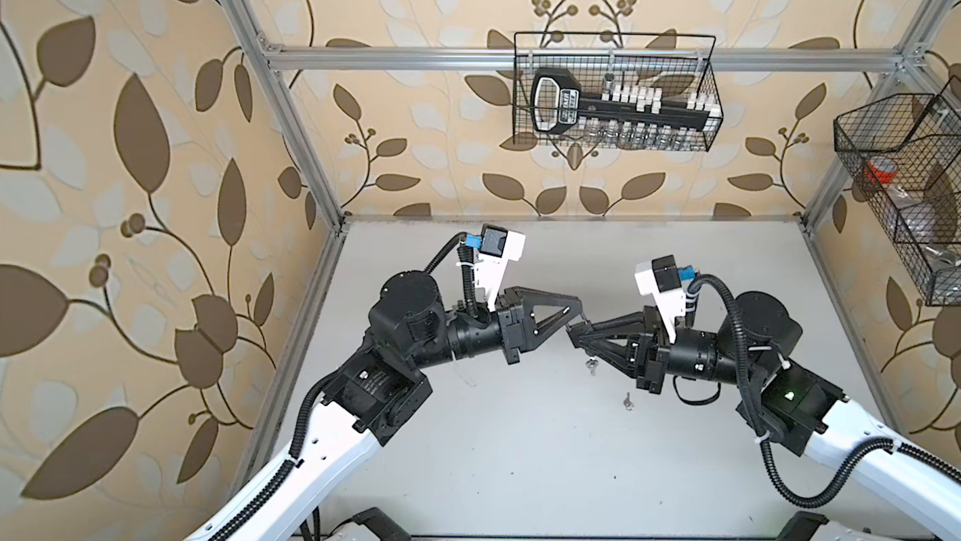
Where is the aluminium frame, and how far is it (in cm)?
(328, 254), 123.1 cm
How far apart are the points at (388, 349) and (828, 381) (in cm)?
46.6
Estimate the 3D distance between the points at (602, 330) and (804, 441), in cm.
23.6
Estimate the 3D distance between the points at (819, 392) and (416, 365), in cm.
42.5
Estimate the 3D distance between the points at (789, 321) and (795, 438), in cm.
12.3
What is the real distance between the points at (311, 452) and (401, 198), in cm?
84.6
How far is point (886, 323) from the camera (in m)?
1.00
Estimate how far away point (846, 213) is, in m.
1.15
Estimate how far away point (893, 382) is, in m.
0.99
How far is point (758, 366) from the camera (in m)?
0.52
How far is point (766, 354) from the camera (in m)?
0.51
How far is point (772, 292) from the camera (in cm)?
109.0
